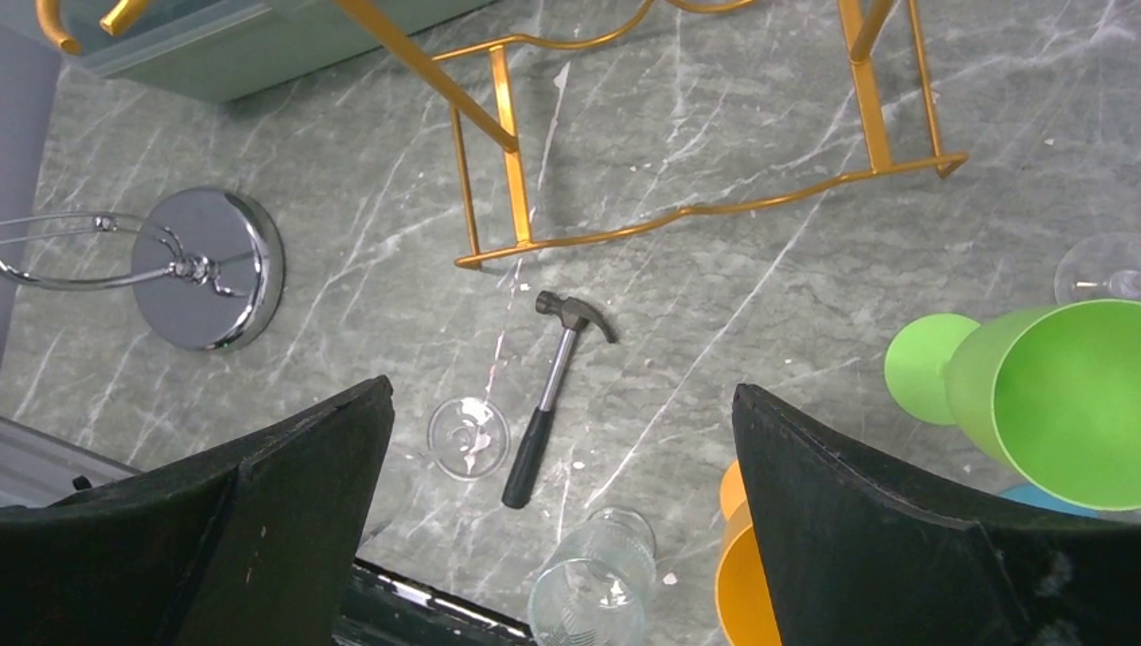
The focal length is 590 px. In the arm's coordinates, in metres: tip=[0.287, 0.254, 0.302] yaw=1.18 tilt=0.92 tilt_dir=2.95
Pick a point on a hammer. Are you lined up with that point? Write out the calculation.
Hammer: at (572, 310)
Going straight down, the gripper lands at: (676, 355)
Offset right in the image ≈ -0.074 m
Offset up in the image ≈ 0.033 m
Image right, in the arm's axes = (cos(yaw), sin(yaw)) = (cos(1.18), sin(1.18)) = (0.381, 0.925)
Image up, in the arm's axes = (-sin(yaw), cos(yaw)) = (-0.925, 0.381)
Move = offset right · image right + offset up · image up = -0.074 · (0.381, 0.925) + 0.033 · (-0.925, 0.381) = (-0.059, -0.056) m
Goal = tip + move = (0.287, 0.254) + (-0.059, -0.056) = (0.228, 0.198) m
Length of the move = √((-0.059)² + (-0.056)²) = 0.081 m
Lined up (within 0.02 m)? 0.081 ≥ 0.02, so no
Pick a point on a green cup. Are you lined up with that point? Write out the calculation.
Green cup: at (1028, 377)
Going straight down, the gripper lands at: (676, 355)
Offset right in the image ≈ 0.197 m
Offset up in the image ≈ -0.009 m
Image right, in the arm's axes = (cos(yaw), sin(yaw)) = (cos(1.18), sin(1.18)) = (0.381, 0.925)
Image up, in the arm's axes = (-sin(yaw), cos(yaw)) = (-0.925, 0.381)
Move = offset right · image right + offset up · image up = 0.197 · (0.381, 0.925) + (-0.009) · (-0.925, 0.381) = (0.083, 0.179) m
Goal = tip + move = (0.287, 0.254) + (0.083, 0.179) = (0.370, 0.433) m
Length of the move = √(0.083² + 0.179²) = 0.197 m
Lined up (within 0.02 m)? 0.197 ≥ 0.02, so no
